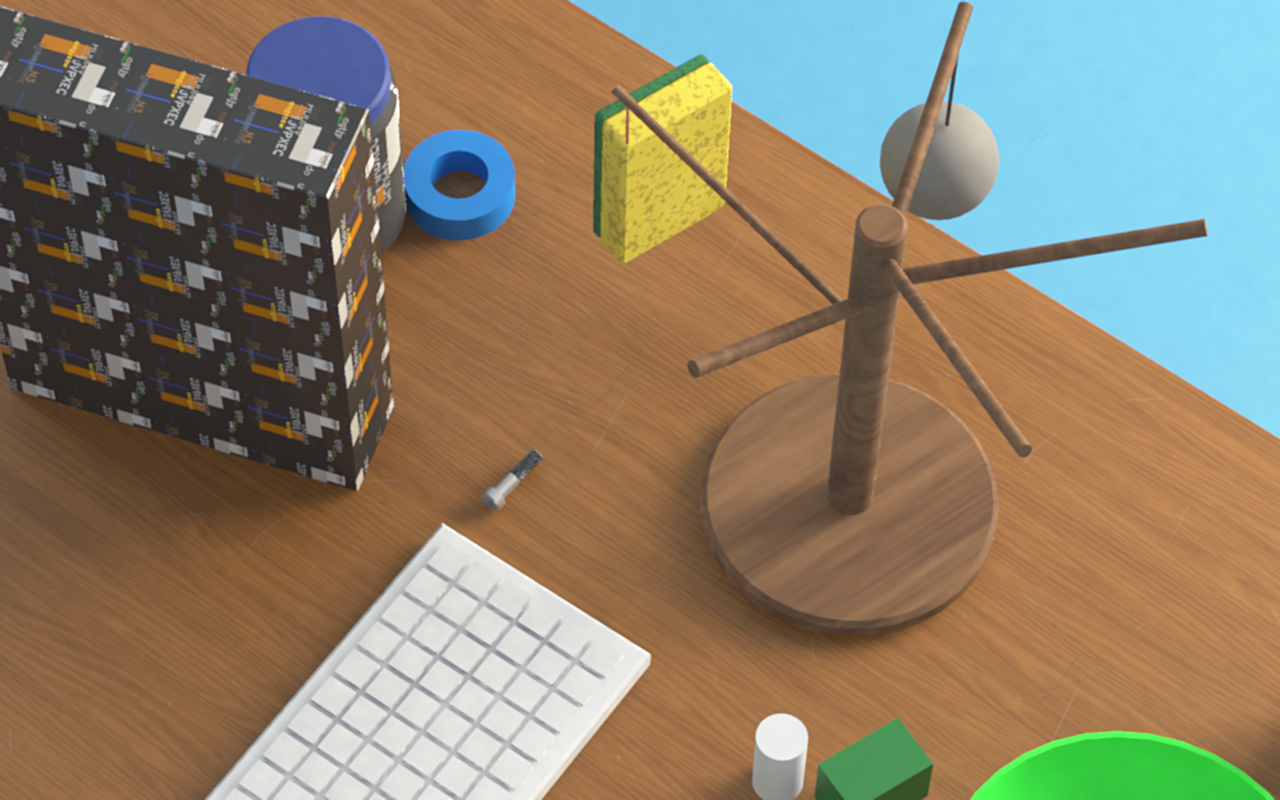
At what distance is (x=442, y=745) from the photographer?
183.3 cm

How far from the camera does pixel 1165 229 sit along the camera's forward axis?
1.711 meters

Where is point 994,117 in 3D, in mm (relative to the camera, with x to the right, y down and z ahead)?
(271, -216, 2855)

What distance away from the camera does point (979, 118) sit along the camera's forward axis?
189.4 cm

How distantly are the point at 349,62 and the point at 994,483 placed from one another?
396mm

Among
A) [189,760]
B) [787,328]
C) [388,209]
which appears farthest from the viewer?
[388,209]

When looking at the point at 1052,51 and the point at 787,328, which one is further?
the point at 1052,51

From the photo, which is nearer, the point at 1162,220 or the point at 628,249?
the point at 628,249

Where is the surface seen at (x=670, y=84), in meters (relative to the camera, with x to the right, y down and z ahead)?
(0.015, -0.154, 1.816)

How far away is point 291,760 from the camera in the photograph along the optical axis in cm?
182.4

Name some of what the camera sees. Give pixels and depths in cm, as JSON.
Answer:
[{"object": "bolt", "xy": [510, 481], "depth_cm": 191.9}, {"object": "cylinder", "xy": [779, 757], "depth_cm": 179.4}]

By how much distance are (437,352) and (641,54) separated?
226 mm

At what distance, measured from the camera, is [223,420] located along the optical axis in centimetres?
190.9

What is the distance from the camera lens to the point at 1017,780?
1.803m

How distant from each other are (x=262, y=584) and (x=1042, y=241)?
1.046 meters

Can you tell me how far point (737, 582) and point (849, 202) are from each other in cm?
25.1

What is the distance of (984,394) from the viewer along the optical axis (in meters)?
1.610

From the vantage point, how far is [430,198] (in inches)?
78.83
